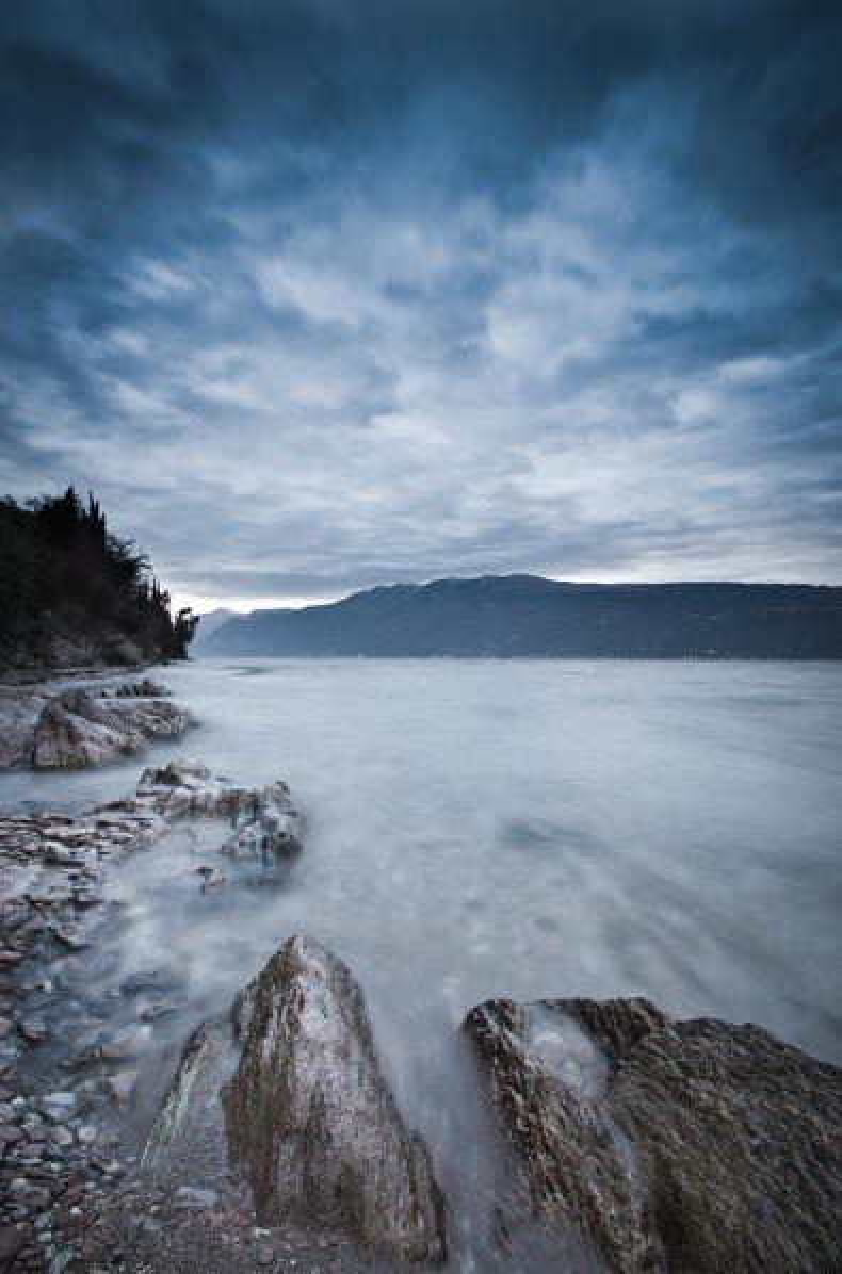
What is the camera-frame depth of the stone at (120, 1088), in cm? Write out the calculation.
Edges: (122, 1069), (122, 1104)
True size parallel to the image plane ≈ 17.1 cm
Size in the image = 1104 - 1069 = 35 px
Focal length ≈ 470 px
Distance from the camera = focal length * true size / size in the image = 470 * 17.1 / 35 = 229.6 cm
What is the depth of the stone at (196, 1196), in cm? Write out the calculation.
Edges: (175, 1194), (218, 1201)
True size parallel to the image plane ≈ 16.7 cm
Size in the image = sqrt((218 - 175)^2 + (1201 - 1194)^2) = 44 px
Distance from the camera = focal length * true size / size in the image = 470 * 16.7 / 44 = 178.4 cm
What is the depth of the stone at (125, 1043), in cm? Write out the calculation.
Edges: (103, 1057), (150, 1029)
True size parallel to the image plane ≈ 30.2 cm
Size in the image = sqrt((150 - 103)^2 + (1057 - 1029)^2) = 55 px
Distance from the camera = focal length * true size / size in the image = 470 * 30.2 / 55 = 258.1 cm
